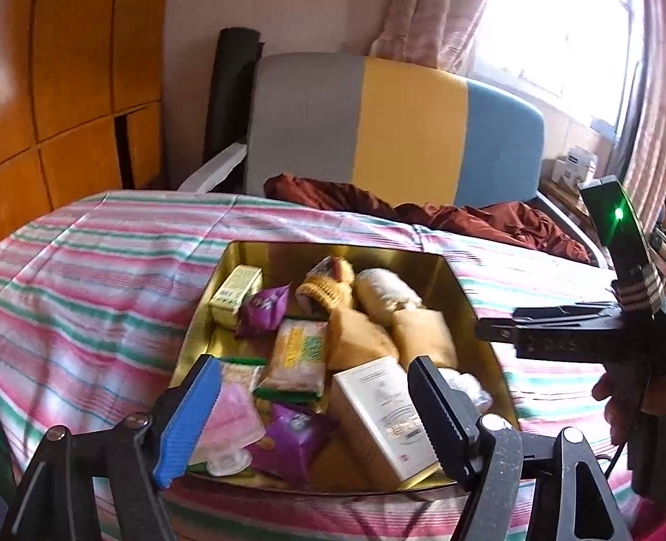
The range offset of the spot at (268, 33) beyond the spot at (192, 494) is 80.3 centimeters.
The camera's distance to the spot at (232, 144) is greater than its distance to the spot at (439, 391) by 89.7 centimeters.
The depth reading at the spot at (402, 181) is 102.1 centimeters.
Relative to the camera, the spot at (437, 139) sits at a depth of 95.6 centimeters.
